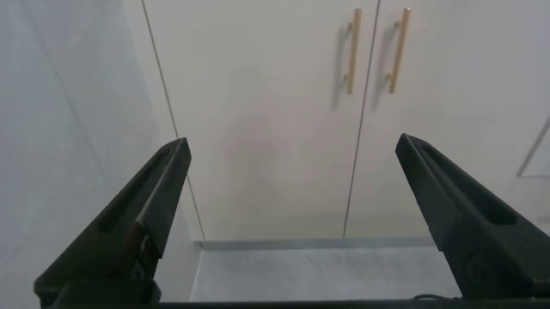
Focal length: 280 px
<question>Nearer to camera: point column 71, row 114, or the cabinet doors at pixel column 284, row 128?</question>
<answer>Point column 71, row 114 is nearer.</answer>
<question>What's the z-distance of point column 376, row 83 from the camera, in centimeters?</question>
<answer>Close to 52.2 cm.</answer>
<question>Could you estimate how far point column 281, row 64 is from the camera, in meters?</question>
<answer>It's 0.497 m away.</answer>
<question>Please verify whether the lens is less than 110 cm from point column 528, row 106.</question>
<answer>Yep.</answer>
